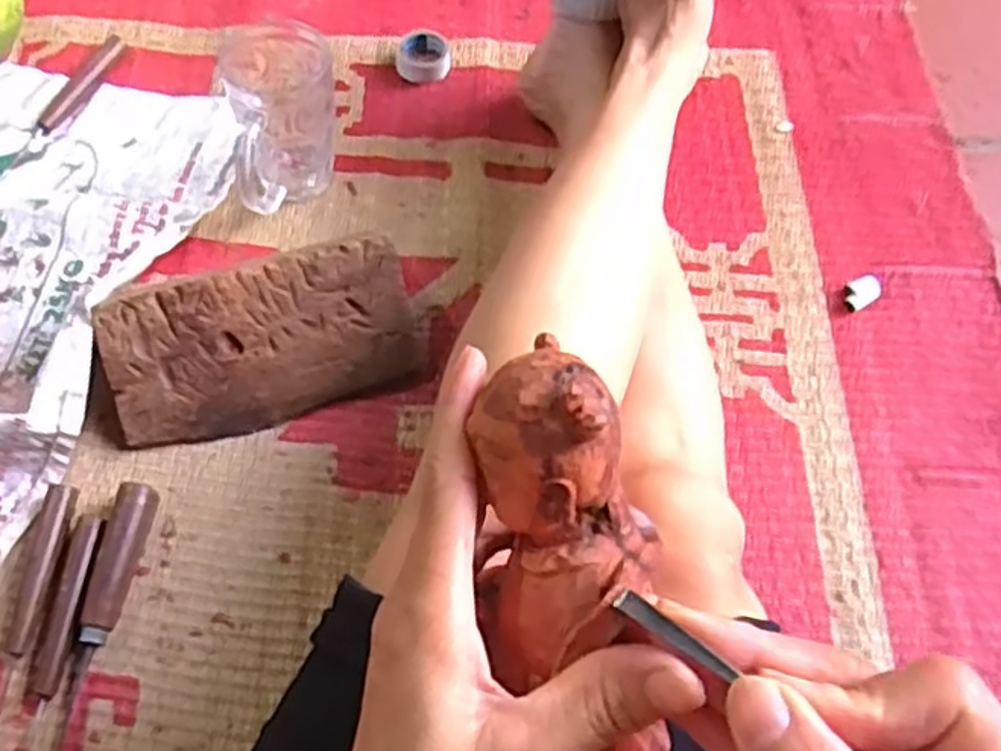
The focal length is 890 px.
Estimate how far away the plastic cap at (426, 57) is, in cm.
76.6
